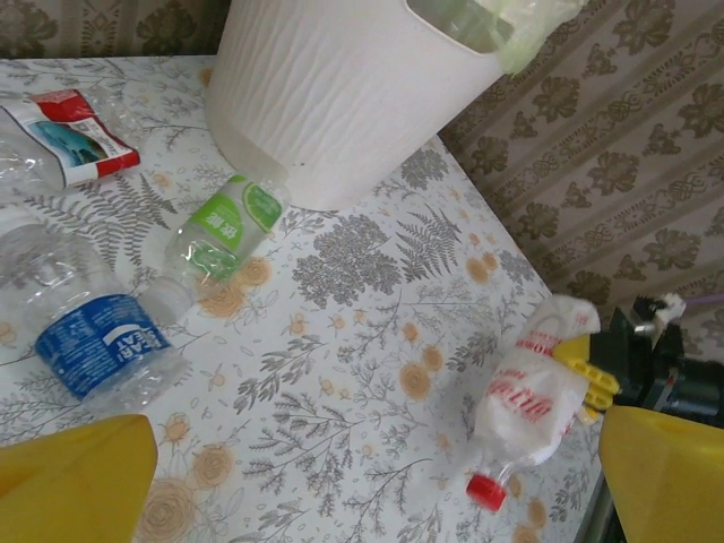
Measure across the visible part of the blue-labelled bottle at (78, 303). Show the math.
True size ~ 6.5 cm
Edges: (35, 339), (113, 275)
Size in the image = sqrt((113 - 35)**2 + (339 - 275)**2) = 101 px
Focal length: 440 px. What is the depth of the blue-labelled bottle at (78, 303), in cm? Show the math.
Depth = focal length * true size / size in the image = 440 * 6.5 / 101 = 28.3 cm
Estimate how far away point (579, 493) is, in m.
0.531
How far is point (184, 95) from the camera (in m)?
0.471
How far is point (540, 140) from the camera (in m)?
0.700
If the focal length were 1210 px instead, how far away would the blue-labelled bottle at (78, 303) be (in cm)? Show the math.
Depth = focal length * true size / size in the image = 1210 * 6.5 / 101 = 77.9 cm
